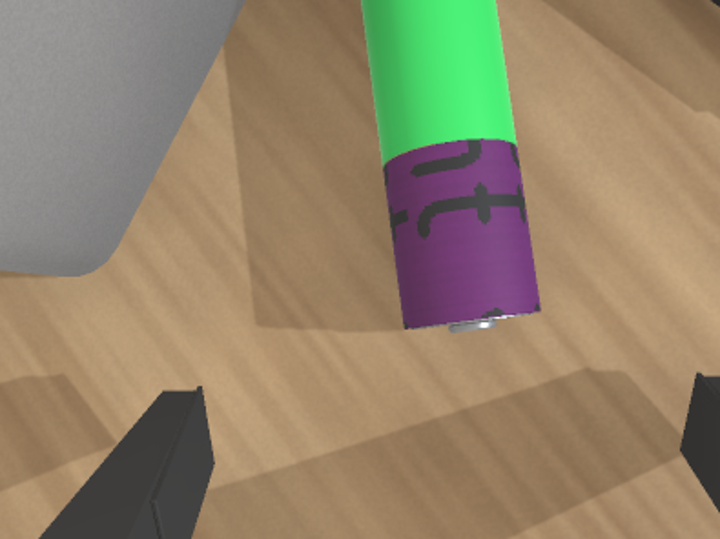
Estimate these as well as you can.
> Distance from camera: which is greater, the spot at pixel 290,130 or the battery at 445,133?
The spot at pixel 290,130
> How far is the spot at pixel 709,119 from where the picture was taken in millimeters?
107 millimeters
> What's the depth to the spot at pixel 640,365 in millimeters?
106 millimeters
